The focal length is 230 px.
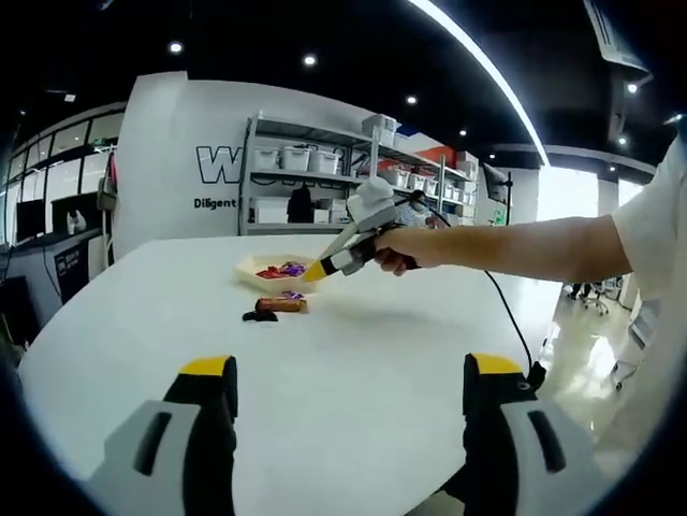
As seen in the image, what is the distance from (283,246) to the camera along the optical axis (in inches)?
35.28

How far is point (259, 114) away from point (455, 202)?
3475 millimetres

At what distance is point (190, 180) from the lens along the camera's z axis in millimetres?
2037

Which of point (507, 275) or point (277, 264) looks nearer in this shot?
point (277, 264)

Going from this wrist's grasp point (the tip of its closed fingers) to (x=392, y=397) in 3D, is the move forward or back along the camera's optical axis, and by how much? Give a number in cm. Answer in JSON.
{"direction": "forward", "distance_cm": 6.6}

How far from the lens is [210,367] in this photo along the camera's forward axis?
8.4 cm

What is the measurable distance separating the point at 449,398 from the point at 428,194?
11.502 ft

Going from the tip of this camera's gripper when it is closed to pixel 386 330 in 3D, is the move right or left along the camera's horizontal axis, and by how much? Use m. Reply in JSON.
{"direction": "right", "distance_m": 0.059}

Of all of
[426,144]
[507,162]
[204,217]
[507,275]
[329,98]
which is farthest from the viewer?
[507,162]

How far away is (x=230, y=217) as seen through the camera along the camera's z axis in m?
2.46

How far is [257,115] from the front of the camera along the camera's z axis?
174.9 centimetres

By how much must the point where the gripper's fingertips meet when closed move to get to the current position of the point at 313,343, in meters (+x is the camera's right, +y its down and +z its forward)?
(-0.042, 0.058, 0.152)

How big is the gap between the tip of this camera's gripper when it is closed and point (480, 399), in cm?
8.0

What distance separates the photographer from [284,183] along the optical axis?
268.7 cm

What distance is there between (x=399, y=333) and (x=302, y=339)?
14.0 centimetres

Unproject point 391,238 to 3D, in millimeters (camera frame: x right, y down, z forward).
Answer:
(61, -30, 324)

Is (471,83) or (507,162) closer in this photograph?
(471,83)

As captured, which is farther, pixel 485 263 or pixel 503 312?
pixel 503 312

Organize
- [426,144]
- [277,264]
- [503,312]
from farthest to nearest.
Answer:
[426,144] → [277,264] → [503,312]

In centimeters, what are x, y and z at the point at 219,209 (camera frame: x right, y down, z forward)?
(-154.0, -59.4, 234.7)

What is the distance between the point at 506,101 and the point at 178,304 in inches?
166.98

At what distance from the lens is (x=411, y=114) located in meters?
3.34

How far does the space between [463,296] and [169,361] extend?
55.9cm

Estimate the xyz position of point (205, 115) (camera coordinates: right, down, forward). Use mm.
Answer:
(-1707, -1707, 1896)

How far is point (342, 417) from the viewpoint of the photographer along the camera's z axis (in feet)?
0.54

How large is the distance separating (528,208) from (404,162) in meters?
3.23

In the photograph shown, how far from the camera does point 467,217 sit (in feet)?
13.84
